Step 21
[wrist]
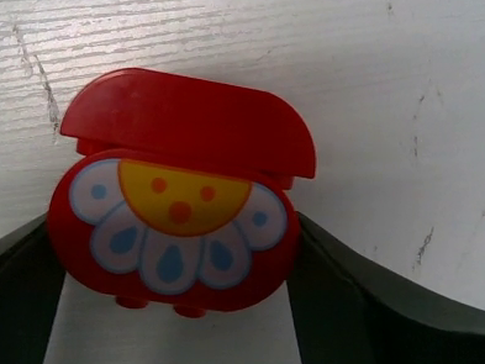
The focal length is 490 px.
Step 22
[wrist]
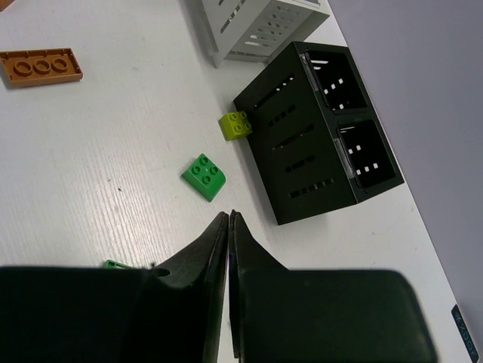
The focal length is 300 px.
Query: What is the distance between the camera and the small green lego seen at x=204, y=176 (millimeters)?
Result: 340
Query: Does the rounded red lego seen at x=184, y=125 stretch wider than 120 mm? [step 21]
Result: no
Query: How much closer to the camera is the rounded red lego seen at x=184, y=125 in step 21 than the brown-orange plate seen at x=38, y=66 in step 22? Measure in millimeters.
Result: 173
